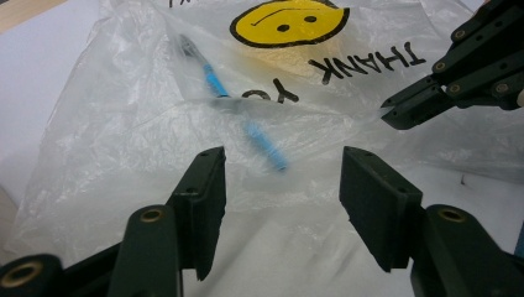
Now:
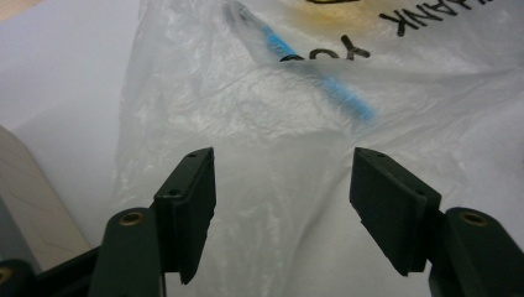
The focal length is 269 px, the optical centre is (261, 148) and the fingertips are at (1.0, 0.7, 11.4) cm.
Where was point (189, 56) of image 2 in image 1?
[130, 86]
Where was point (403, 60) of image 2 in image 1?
[327, 106]
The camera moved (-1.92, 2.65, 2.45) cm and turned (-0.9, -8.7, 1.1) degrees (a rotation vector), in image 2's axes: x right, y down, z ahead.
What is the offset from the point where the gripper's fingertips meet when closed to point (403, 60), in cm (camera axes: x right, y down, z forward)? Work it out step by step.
Match in image 1: (327, 106)
Lens distortion: small
With the camera's turn undone = (327, 106) rotated by (0.9, 8.7, -1.1) degrees = (372, 98)
Disparity in y = 98 − 60 = 38 px
Pixels from centre = 98 − 148 = -50 px
Depth = (focal length × move down − pixels from centre × move ahead) / disparity = (269 × 2.65 − (-50) × 2.45) / 38 = (712.85 − (-122.5)) / 38 = 835.35 / 38 = 22.0 cm
Right of the camera = (x − centre x) × depth / focal length = (403 − 261) × 22.0 / 269 = 11.6 cm
Down from the camera = (y − centre y) × depth / focal length = (60 − 148) × 22.0 / 269 = -7.2 cm
From the fingertips = (right, down, depth) − fingertips = (11.6, -7.2, 22.0) − (1.0, 0.7, 11.4) = (10.6, -7.9, 10.6) cm
Between the fingers? no
